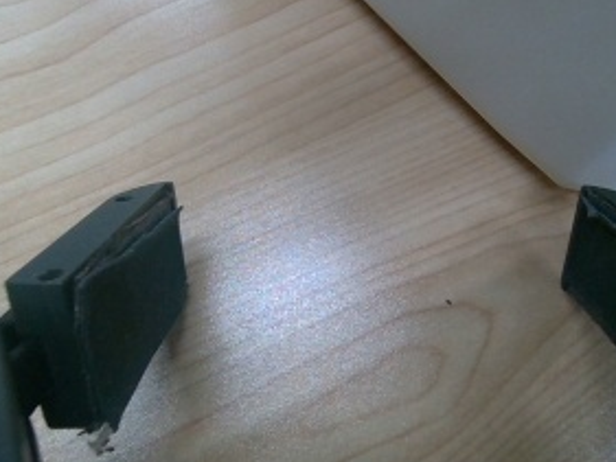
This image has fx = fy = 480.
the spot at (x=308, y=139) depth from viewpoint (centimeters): 13
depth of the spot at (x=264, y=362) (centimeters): 11
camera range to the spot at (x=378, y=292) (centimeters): 12
